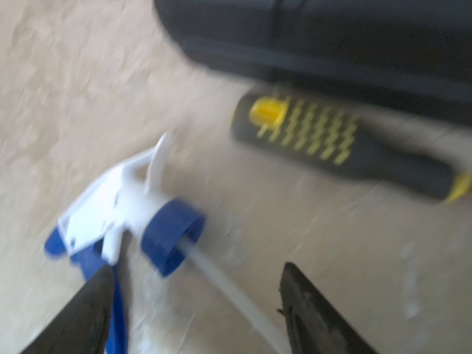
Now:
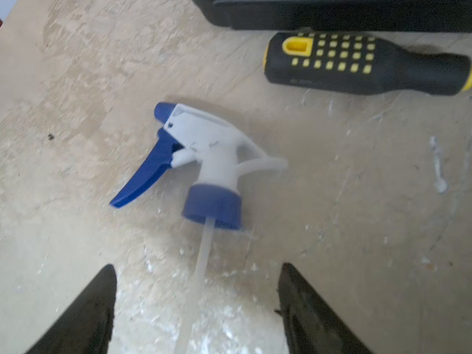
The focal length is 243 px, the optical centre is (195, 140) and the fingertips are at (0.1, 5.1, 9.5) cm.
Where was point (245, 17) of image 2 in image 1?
[219, 62]
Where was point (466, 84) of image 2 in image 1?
[451, 195]
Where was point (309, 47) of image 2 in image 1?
[280, 118]
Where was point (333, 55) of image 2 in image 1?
[306, 132]
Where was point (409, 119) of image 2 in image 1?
[385, 217]
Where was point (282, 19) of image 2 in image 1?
[259, 72]
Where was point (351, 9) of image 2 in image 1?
[332, 82]
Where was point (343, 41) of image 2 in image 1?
[322, 115]
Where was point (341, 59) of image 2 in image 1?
[314, 137]
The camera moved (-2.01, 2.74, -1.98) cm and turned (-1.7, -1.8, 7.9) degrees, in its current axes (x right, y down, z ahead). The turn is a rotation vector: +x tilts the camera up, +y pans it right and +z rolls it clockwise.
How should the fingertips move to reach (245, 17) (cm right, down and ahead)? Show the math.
Same point in image 1: (219, 62)
Lens distortion: small, but non-square pixels can throw off triangulation
Depth by eye ≈ 15.3 cm
Right of the camera ≈ 3.2 cm
Down from the camera ≈ -7.2 cm
From the fingertips = (right, down, depth) − fingertips = (3.2, -7.2, 15.3) − (0.1, 5.1, 9.5) = (3.1, -12.3, 5.8) cm
Between the fingers? no
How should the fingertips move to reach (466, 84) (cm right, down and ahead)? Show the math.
Same point in image 1: (451, 195)
Lens distortion: small, but non-square pixels can throw off triangulation
Depth by eye ≈ 11.2 cm
Right of the camera ≈ 12.5 cm
Down from the camera ≈ -2.4 cm
From the fingertips = (right, down, depth) − fingertips = (12.5, -2.4, 11.2) − (0.1, 5.1, 9.5) = (12.4, -7.5, 1.7) cm
Between the fingers? no
